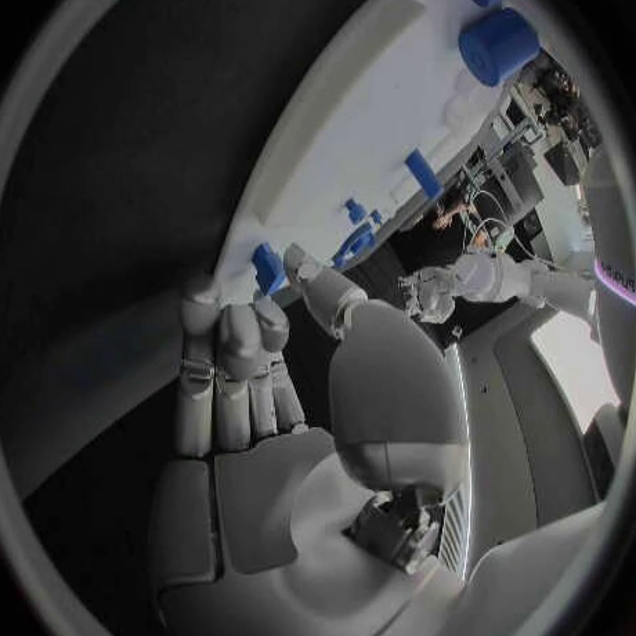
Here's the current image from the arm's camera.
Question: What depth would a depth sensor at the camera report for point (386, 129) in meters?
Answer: about 0.075 m

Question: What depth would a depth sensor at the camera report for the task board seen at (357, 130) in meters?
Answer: about 0.065 m

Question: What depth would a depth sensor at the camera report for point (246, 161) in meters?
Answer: about 0.066 m

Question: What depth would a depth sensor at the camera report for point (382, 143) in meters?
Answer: about 0.085 m

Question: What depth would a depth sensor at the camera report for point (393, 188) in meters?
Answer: about 0.219 m

